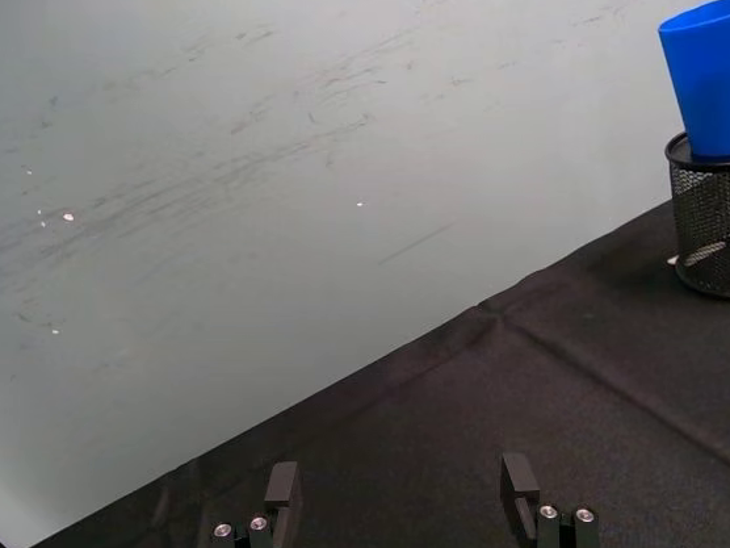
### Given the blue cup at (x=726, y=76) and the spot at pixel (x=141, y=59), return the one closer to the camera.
the blue cup at (x=726, y=76)

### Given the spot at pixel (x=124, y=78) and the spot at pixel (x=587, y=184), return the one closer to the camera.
the spot at pixel (x=124, y=78)

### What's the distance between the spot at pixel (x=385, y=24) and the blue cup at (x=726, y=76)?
45.0cm

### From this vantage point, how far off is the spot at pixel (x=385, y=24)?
64.3cm

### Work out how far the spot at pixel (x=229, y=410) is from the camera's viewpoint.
73.1cm

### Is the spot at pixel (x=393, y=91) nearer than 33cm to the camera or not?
no

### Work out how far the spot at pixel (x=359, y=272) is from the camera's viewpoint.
73.0cm

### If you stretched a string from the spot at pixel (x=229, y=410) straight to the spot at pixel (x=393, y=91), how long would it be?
48.9cm

